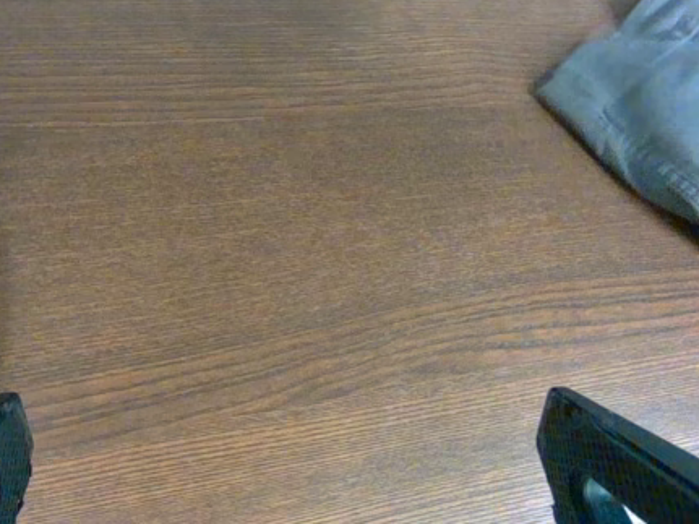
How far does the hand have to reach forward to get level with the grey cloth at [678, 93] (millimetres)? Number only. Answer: 299
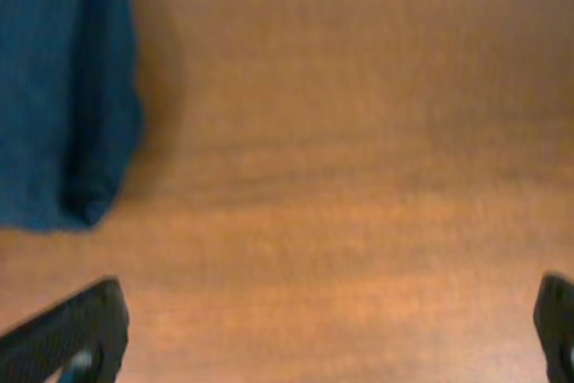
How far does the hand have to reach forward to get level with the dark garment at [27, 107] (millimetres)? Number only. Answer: 135
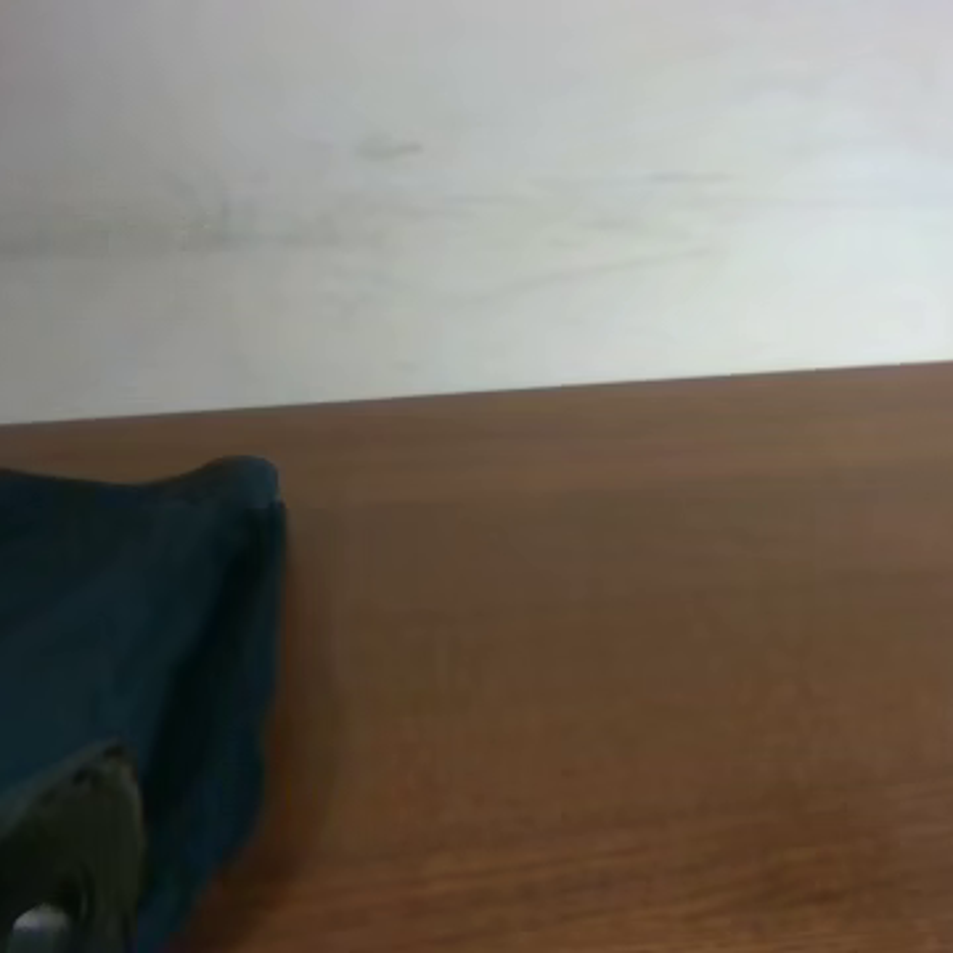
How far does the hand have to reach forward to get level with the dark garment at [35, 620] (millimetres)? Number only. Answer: 204
